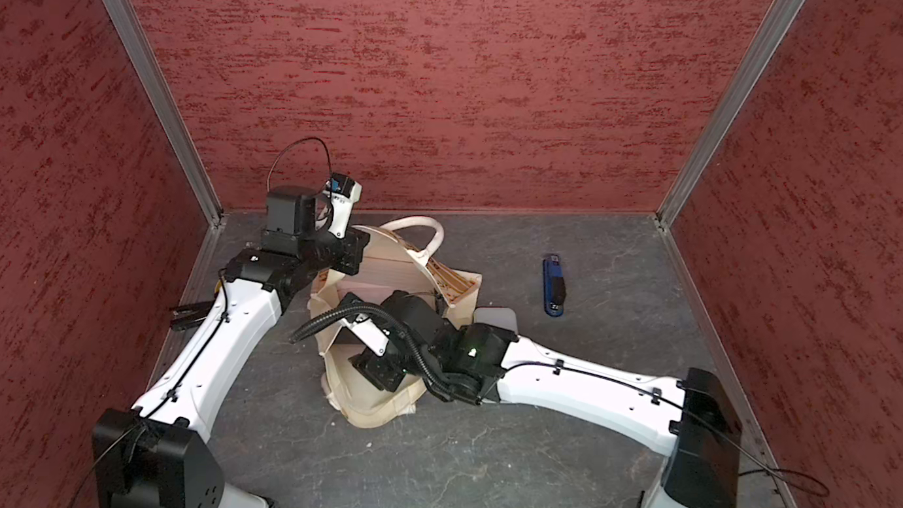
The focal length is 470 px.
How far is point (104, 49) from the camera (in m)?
0.84
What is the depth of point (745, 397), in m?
0.98
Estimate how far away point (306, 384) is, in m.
0.94
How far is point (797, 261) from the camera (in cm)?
84.5
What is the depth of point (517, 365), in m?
0.50
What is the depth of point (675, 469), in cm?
44.6
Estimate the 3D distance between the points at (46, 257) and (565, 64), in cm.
96.1
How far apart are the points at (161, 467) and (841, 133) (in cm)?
104.0
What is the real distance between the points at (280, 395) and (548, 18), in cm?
87.7
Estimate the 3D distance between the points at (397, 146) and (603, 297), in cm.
58.5
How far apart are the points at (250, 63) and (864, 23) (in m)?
1.04
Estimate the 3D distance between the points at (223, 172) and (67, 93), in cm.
42.9
